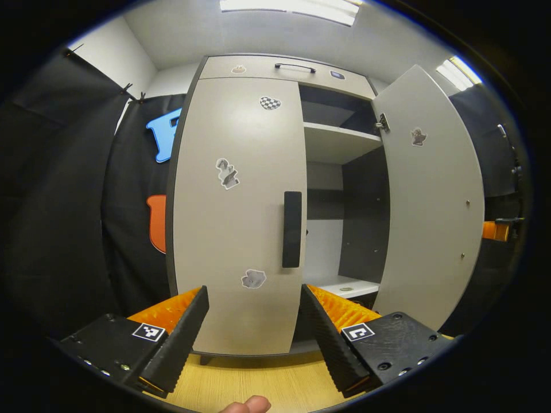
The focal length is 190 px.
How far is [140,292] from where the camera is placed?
56.5 cm

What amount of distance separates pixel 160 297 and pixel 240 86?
0.916 m

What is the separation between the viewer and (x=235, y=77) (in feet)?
1.082

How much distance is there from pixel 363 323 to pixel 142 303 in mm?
914

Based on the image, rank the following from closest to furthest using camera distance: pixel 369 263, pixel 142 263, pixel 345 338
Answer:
pixel 345 338, pixel 369 263, pixel 142 263

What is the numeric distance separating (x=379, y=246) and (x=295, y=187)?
314 millimetres

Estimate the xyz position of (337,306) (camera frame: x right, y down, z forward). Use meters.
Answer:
(0.044, 0.077, 0.104)

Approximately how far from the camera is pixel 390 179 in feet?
1.272

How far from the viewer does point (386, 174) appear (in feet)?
1.344

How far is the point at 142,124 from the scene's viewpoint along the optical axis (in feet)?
2.188

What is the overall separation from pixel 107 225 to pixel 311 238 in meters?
0.855

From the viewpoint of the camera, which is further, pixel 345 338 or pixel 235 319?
pixel 235 319

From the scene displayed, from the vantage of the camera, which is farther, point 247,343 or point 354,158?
point 354,158

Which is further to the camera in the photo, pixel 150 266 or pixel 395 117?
pixel 150 266

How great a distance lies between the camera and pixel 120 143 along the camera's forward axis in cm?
60.4

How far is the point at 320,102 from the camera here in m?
0.452

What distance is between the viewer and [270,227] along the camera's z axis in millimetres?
326

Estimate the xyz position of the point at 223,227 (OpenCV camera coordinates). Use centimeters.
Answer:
(-9.1, 4.2, 31.1)

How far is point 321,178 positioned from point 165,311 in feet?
2.123

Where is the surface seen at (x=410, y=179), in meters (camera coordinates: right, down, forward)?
(0.297, -0.066, 0.319)

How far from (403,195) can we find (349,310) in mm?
363

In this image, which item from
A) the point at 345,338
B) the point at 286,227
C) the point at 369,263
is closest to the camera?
the point at 345,338

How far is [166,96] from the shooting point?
0.721 metres
